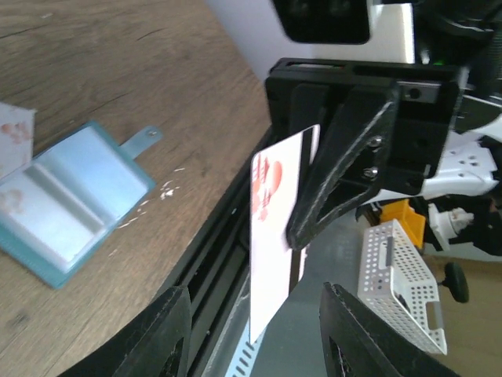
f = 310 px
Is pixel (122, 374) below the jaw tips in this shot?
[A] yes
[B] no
[A]
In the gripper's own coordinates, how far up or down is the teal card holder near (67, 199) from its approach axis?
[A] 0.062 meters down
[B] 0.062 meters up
[A]
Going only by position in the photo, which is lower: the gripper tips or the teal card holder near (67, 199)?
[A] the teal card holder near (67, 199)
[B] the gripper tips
[B]
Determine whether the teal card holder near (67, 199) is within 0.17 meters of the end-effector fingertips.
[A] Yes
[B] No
[B]
